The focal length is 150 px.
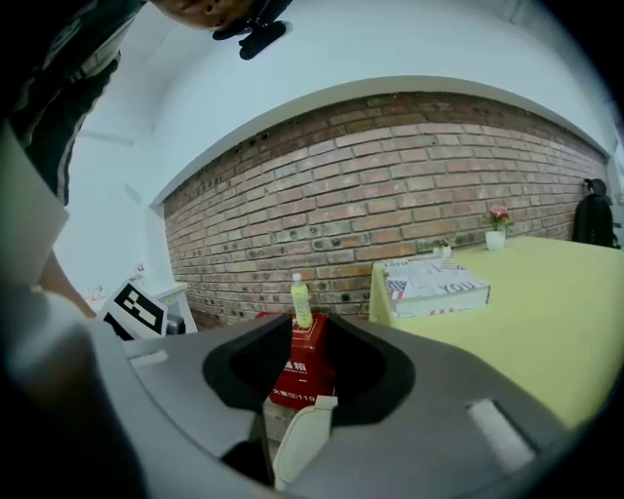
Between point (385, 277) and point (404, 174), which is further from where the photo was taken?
point (404, 174)

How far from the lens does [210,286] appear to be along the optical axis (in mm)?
858

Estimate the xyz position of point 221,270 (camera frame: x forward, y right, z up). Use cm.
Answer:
(80.1, -55.0, -15.3)

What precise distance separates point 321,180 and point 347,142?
0.20 meters

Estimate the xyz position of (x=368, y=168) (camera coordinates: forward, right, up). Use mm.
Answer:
(518, 215, 301)

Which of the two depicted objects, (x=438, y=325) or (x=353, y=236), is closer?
(x=438, y=325)

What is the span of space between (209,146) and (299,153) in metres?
0.47

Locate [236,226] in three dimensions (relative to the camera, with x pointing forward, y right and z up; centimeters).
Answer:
(73.1, -40.8, 9.9)

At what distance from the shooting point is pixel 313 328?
0.54 m

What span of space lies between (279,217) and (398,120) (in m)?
0.67

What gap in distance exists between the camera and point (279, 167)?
2.049 feet

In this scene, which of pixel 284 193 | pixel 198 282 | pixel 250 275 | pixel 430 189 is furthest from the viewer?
pixel 198 282

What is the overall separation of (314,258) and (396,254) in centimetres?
33.0

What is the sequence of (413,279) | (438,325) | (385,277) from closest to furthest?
1. (438,325)
2. (413,279)
3. (385,277)

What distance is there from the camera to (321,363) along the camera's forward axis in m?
0.51

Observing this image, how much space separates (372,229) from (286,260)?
15.57 inches

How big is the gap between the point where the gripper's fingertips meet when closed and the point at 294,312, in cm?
64.1

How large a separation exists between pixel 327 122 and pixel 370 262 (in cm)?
63.1

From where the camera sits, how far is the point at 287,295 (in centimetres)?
68.1

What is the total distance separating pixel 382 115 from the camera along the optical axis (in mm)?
465

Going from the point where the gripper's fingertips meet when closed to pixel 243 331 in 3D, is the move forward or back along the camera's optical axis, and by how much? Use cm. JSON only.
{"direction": "back", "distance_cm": 3.8}

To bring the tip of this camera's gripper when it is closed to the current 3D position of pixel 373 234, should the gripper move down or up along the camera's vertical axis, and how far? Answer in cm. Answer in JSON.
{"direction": "up", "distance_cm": 9.4}

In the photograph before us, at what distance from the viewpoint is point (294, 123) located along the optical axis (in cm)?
57.5

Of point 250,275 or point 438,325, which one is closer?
point 438,325

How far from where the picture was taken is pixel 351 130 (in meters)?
0.51

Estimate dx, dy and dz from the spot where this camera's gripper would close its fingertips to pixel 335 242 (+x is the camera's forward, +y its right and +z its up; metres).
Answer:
(0.482, 0.099, 0.065)

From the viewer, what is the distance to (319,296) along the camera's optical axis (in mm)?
634
